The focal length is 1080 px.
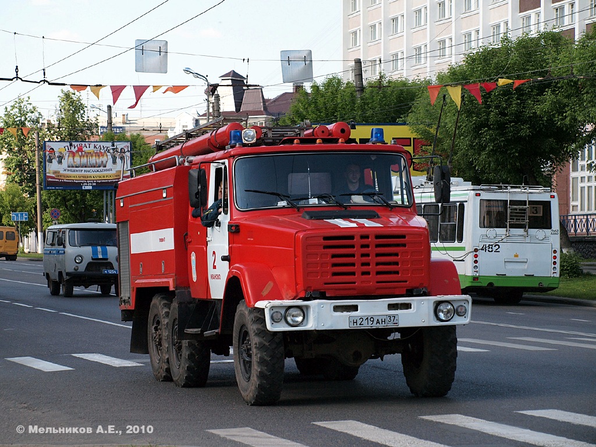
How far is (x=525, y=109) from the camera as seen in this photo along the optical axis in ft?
114

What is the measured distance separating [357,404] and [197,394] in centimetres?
190

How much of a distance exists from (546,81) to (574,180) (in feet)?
90.0

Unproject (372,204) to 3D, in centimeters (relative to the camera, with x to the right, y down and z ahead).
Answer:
(72, -19, 1037)

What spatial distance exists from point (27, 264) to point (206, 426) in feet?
198

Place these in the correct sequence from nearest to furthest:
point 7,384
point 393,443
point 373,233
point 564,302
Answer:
point 393,443 < point 373,233 < point 7,384 < point 564,302

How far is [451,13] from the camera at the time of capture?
73.6m

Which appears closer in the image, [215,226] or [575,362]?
[215,226]

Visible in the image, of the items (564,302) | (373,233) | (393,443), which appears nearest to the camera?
(393,443)

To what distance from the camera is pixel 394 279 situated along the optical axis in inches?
374

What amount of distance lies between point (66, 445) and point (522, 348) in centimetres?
869

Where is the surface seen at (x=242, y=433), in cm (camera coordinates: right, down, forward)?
(-43, 162, 837)

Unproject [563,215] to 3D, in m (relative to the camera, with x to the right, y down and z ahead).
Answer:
(13.54, -0.43, 55.22)

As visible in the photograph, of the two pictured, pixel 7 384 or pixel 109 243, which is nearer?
pixel 7 384

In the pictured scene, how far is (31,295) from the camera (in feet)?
105

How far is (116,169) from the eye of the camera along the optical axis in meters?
61.5

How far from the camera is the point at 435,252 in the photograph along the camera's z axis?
28328mm

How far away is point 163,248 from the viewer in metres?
12.1

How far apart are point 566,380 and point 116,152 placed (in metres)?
51.8

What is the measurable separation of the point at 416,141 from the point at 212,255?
4042cm

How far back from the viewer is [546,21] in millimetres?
60906

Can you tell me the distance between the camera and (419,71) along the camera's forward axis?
77.1 m

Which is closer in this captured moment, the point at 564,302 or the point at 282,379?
the point at 282,379
